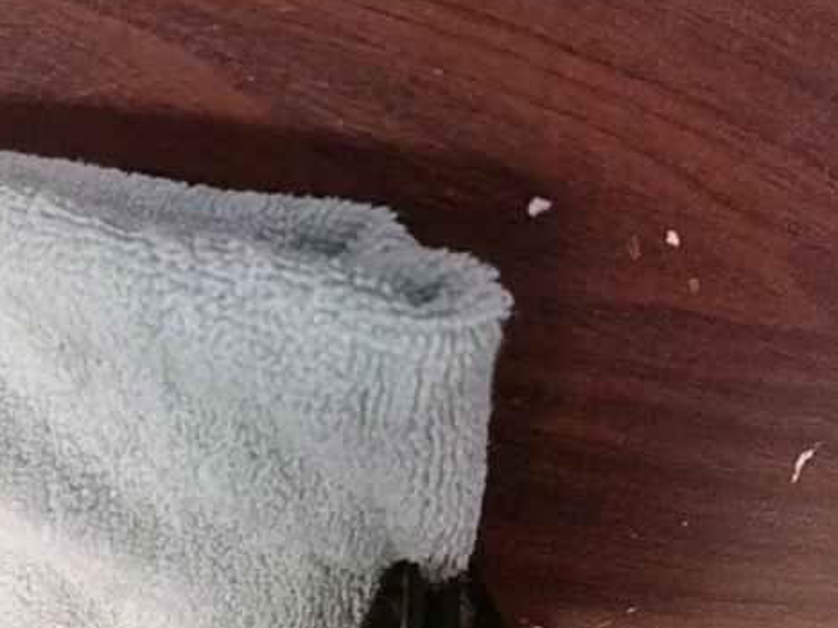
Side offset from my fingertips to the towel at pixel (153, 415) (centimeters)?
left: 4.2
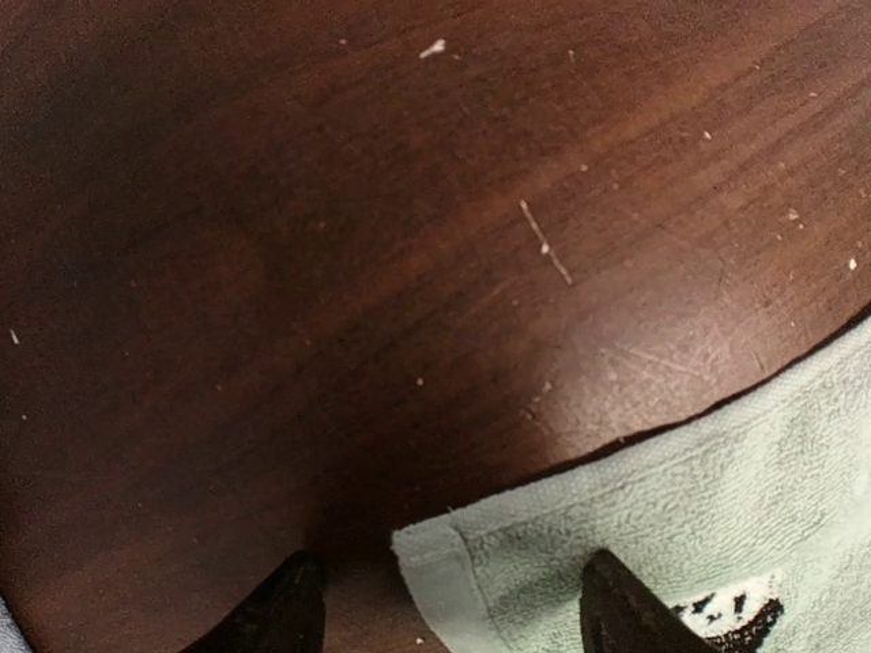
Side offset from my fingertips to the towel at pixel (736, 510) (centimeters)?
right: 7.2
